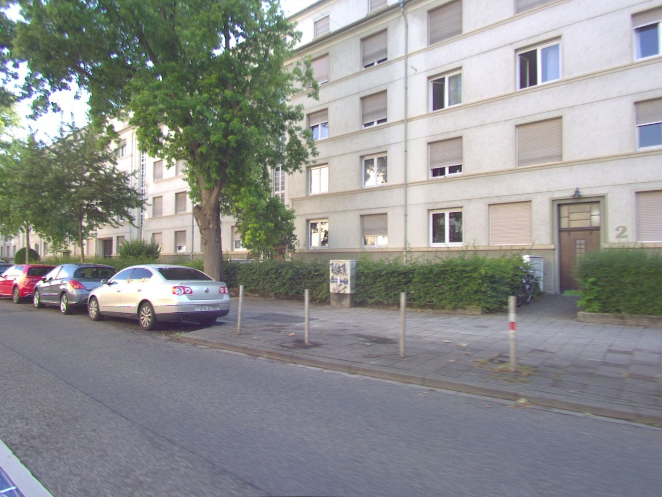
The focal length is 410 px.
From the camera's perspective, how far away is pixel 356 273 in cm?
1250

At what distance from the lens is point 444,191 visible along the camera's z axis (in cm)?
1867

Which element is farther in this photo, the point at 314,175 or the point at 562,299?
the point at 314,175

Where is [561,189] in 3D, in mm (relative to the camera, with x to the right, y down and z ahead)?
(8507, -2147, 15963)

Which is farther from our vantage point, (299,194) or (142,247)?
(142,247)

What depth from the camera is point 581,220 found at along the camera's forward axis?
1592 cm

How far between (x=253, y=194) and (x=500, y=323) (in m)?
9.28

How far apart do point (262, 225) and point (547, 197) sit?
1084 cm

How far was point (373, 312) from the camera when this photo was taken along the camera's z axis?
11.2m

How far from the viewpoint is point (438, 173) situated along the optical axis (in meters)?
19.8

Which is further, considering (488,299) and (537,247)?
(537,247)

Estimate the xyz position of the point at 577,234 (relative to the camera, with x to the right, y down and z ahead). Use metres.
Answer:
(9.08, -0.50, 15.95)

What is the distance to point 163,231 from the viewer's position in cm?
3308

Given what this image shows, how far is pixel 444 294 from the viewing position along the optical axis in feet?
36.8

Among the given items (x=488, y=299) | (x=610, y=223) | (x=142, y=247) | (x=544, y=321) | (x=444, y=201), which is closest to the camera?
(x=544, y=321)

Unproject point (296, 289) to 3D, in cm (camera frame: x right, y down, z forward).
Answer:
(-118, 135, 1407)

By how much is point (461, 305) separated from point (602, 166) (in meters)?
8.84

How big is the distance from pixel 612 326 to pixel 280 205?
11.3 metres

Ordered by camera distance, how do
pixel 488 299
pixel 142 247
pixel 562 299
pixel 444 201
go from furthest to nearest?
pixel 142 247, pixel 444 201, pixel 562 299, pixel 488 299

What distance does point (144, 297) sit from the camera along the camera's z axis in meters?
8.73

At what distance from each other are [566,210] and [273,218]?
11.1 m

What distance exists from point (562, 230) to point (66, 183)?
83.0ft

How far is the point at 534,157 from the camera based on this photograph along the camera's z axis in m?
16.7
